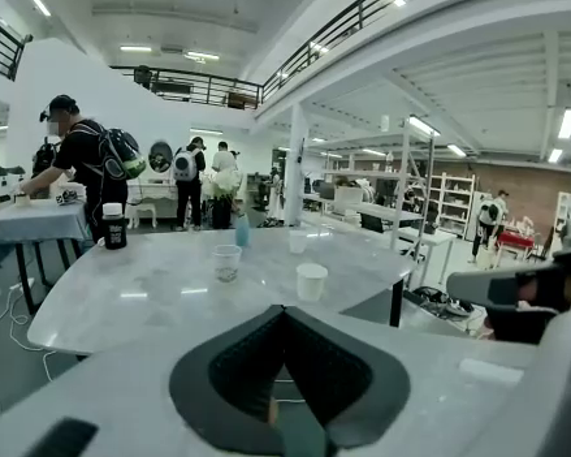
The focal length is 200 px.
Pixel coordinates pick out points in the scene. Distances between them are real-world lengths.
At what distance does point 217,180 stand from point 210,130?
5.09 meters

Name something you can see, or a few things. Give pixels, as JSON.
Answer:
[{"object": "clear cup", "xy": [226, 262]}]

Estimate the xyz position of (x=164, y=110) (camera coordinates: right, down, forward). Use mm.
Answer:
(-2260, -2154, 2917)

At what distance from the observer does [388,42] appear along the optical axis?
4.503 ft

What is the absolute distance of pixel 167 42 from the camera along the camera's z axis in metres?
3.35

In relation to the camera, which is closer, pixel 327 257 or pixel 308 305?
pixel 308 305

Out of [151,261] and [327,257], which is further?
[327,257]

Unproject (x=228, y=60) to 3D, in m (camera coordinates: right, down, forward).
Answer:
(-1.642, -4.713, 4.299)

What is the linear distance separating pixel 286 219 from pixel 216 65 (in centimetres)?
483.1

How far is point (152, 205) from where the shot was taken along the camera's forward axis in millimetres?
3000

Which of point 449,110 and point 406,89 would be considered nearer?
point 406,89

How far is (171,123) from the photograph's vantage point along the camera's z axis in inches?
120.95

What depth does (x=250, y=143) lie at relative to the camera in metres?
5.31

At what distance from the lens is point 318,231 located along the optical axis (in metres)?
1.08

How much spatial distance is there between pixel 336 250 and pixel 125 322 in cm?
72.7

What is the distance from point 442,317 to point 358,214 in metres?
2.29

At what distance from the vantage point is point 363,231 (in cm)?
283.3

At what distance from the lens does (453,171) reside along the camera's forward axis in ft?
15.73
